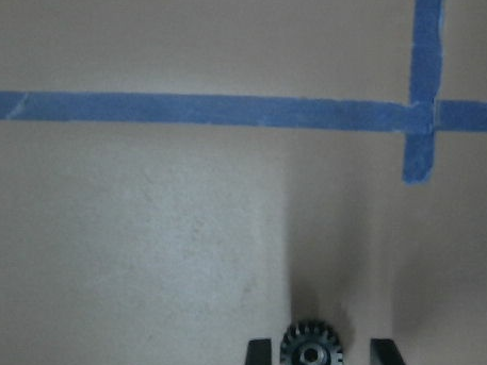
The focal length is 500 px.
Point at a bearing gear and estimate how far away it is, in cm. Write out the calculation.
Location: (310, 359)
Edges: (280, 354), (342, 354)
Size in the image = 342 - 280 = 62 px
Real size ≈ 2.2 cm
Depth = focal length × real size / size in the image = 500 × 2.2 / 62 = 17.7 cm
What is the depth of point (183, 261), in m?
0.18
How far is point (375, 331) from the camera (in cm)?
17.5
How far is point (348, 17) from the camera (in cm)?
16.0
